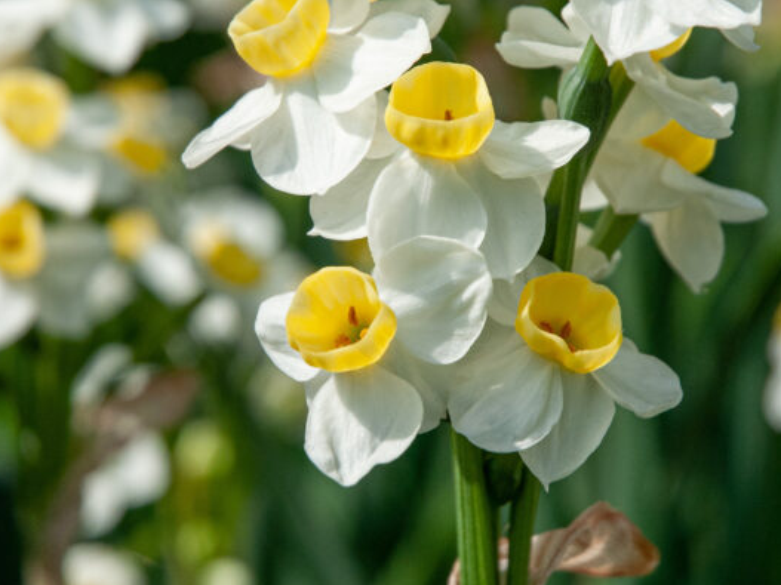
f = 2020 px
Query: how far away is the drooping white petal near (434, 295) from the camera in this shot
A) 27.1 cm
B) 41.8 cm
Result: A
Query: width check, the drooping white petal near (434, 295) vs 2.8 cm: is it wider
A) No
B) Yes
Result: A
